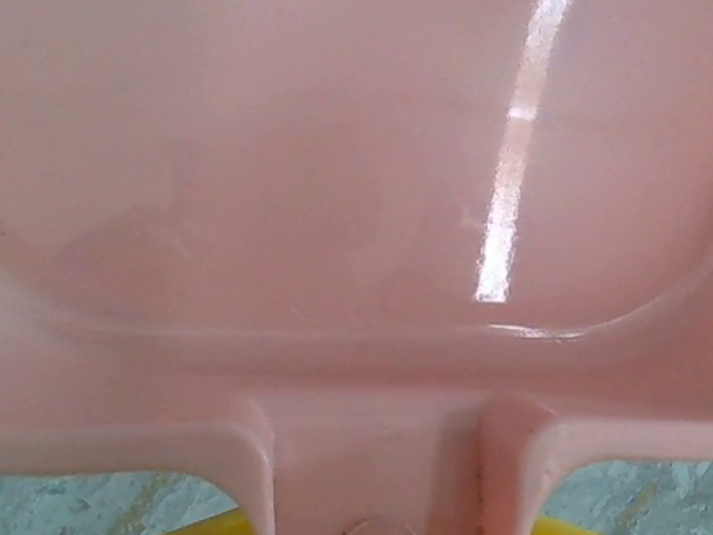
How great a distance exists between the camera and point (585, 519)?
0.213 metres

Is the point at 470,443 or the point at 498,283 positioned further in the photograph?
the point at 498,283

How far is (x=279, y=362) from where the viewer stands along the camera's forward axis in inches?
3.58

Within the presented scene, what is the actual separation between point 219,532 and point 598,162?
0.072 metres

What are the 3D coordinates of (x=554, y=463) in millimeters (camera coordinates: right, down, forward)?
(19, 19, 60)

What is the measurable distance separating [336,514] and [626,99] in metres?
0.070

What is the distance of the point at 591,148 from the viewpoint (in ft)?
0.307

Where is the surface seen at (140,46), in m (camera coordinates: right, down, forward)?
(-0.029, -0.029, 0.088)

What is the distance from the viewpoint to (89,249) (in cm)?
8.9

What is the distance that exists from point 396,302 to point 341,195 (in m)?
0.017

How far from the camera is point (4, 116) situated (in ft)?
0.284

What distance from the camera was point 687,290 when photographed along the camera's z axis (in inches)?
3.70

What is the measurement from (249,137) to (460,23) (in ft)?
0.109

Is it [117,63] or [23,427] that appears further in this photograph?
[117,63]

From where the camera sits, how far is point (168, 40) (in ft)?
0.289

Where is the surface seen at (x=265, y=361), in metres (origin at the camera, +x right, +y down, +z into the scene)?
(-0.013, 0.013, 0.091)

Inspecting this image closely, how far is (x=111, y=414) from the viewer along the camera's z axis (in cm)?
6.2

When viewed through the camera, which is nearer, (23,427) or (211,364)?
(23,427)

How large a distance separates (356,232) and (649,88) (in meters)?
0.047

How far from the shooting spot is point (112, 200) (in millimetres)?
89

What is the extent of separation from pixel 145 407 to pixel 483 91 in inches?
2.42
